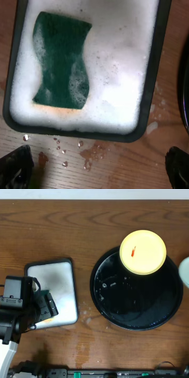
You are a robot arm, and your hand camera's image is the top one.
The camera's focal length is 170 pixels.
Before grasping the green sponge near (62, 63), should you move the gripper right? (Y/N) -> N
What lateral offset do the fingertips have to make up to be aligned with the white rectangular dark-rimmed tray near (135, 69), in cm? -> It comes to 5.3 cm right.
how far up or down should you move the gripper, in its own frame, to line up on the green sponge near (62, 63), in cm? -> Just 1.0 cm up.
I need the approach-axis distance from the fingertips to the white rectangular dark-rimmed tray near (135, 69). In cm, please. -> Roughly 17.2 cm.
